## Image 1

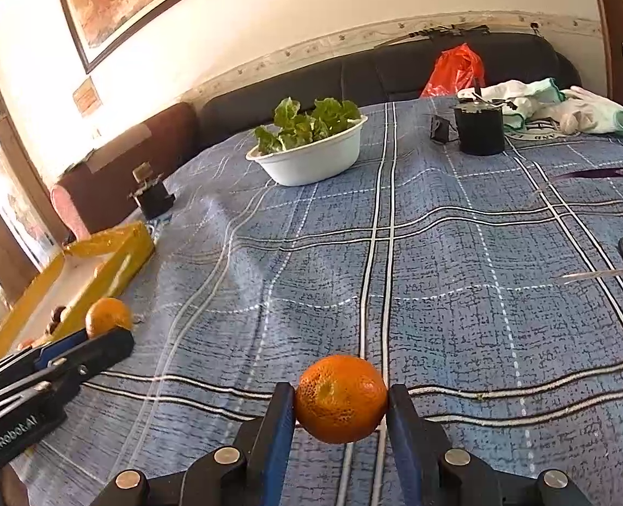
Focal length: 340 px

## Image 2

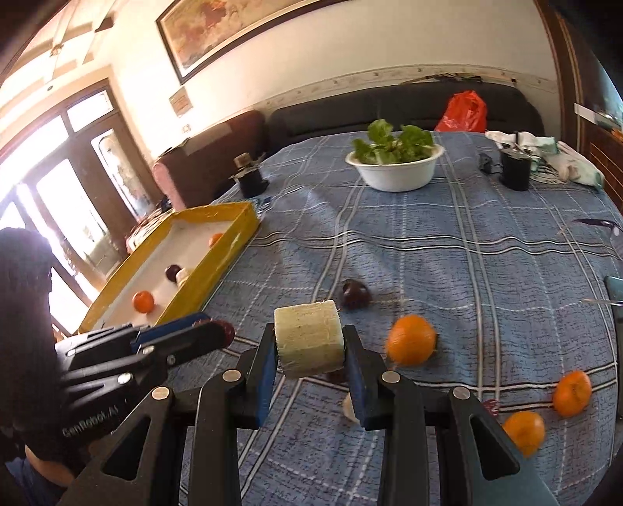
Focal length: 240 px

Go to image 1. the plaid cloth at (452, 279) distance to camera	20 cm
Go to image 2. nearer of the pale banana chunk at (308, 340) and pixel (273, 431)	the pale banana chunk at (308, 340)
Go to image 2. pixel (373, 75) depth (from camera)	115 cm
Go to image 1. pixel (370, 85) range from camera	133 cm
